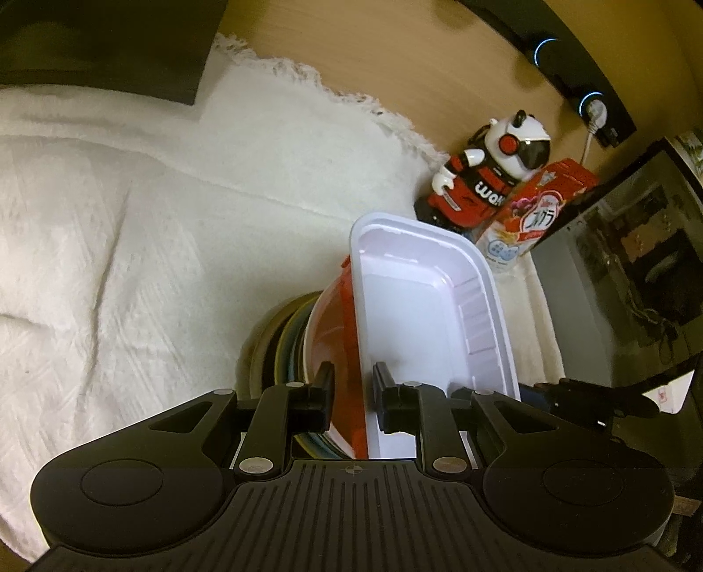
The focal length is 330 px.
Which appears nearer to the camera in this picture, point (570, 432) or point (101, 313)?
point (570, 432)

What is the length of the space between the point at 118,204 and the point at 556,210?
646mm

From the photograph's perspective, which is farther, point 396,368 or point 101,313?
point 101,313

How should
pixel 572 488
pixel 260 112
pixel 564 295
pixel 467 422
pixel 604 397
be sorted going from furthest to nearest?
1. pixel 564 295
2. pixel 260 112
3. pixel 604 397
4. pixel 467 422
5. pixel 572 488

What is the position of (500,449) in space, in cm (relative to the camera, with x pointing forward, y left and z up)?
(6.5, -3.4, -3.7)

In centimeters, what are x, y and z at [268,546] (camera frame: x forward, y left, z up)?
(3.9, 1.3, -4.0)

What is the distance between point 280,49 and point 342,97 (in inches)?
4.47

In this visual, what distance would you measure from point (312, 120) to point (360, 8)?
170 millimetres

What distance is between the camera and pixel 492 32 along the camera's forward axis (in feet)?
1.039

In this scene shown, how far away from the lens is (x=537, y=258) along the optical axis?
591 mm

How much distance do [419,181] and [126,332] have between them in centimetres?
47.1

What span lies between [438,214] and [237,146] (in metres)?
0.317

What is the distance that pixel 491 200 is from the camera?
0.430 m

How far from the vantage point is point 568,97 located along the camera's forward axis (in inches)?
14.79

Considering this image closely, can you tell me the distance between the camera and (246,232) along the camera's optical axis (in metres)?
0.343

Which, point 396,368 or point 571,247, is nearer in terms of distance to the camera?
point 396,368

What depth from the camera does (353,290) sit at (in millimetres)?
165

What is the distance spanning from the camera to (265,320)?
0.315 m

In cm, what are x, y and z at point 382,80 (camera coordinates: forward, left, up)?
(39.8, -4.1, 29.2)

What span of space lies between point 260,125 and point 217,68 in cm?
9.6

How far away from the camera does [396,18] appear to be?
0.314 metres

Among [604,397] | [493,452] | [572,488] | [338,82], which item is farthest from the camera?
[338,82]

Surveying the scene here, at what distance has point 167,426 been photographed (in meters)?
0.070
